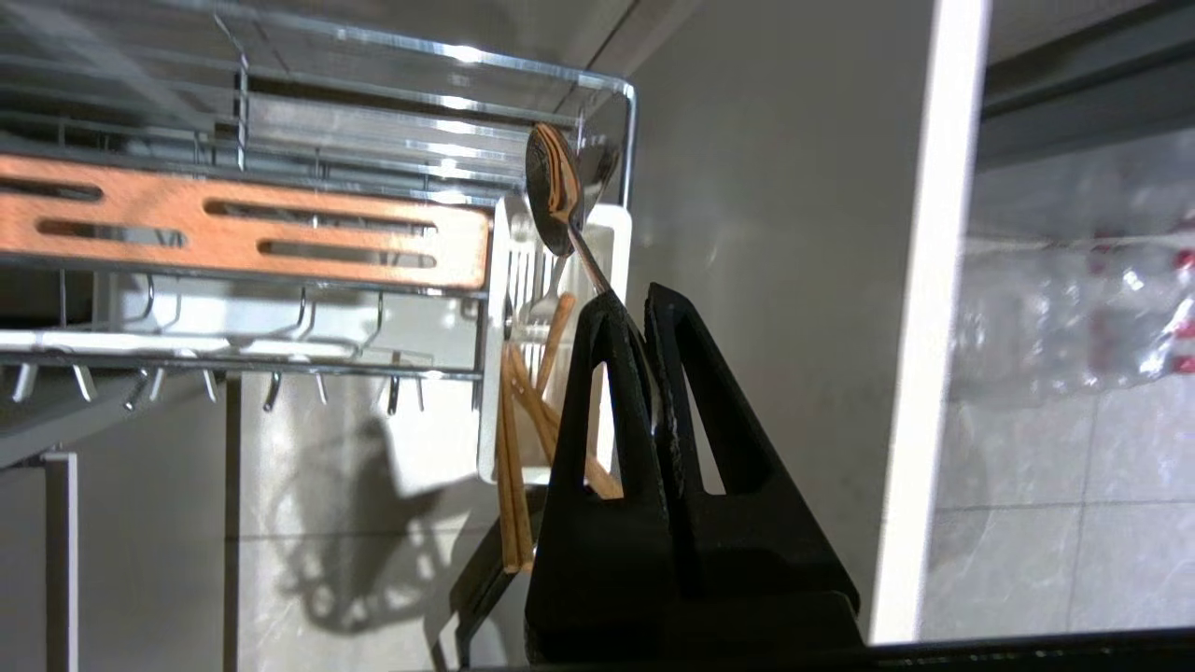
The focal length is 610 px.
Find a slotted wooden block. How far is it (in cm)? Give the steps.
Location: (151, 202)
Opposite edges: (239, 271), (246, 183)
Size in the image = sqrt((246 - 239)**2 + (271 - 183)**2) = 88 px
Actual size ~ 4.3 cm
Depth = focal length * actual size / size in the image = 610 * 4.3 / 88 = 29.8 cm
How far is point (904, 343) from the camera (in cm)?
16.9
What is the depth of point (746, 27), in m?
0.267
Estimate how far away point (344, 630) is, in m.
0.892
